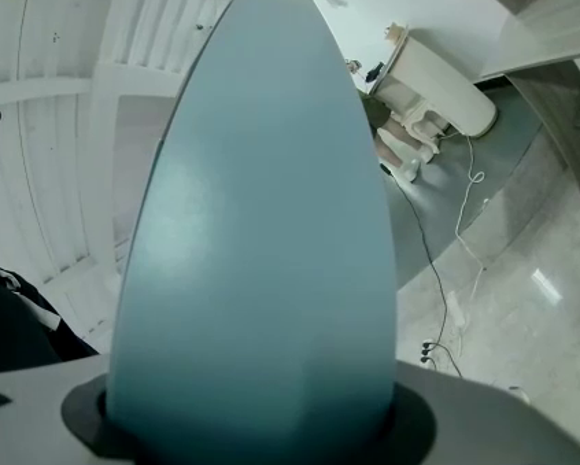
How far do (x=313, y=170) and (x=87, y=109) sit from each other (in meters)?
1.96

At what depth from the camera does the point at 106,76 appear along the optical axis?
0.93m

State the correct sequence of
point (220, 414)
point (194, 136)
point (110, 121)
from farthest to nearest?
1. point (110, 121)
2. point (194, 136)
3. point (220, 414)

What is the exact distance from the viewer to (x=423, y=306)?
4.008 feet

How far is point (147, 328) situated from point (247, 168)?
6.1 cm

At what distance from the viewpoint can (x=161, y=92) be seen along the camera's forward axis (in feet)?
5.05

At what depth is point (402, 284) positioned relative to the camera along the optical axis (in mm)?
1187

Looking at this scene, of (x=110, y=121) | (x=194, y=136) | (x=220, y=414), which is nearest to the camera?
(x=220, y=414)

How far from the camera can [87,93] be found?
0.90 metres

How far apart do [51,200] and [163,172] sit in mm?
2303

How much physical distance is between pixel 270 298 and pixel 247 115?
6.9 cm

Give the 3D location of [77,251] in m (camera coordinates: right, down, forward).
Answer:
(-2.474, 0.201, 1.636)

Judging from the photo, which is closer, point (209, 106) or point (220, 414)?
point (220, 414)

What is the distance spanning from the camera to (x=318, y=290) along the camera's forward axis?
6.5 centimetres

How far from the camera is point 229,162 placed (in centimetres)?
6.8

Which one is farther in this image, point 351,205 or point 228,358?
point 351,205

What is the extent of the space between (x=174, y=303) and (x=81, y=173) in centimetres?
227.5

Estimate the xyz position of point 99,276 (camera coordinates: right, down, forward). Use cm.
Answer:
(-269.5, 62.1, 213.4)

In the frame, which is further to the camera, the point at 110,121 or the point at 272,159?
the point at 110,121

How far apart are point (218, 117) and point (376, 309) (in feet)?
0.30

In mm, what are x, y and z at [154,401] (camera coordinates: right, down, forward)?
(-37, 50, 41)

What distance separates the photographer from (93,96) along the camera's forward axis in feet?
3.03

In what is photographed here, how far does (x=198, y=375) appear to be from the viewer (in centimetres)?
4.8
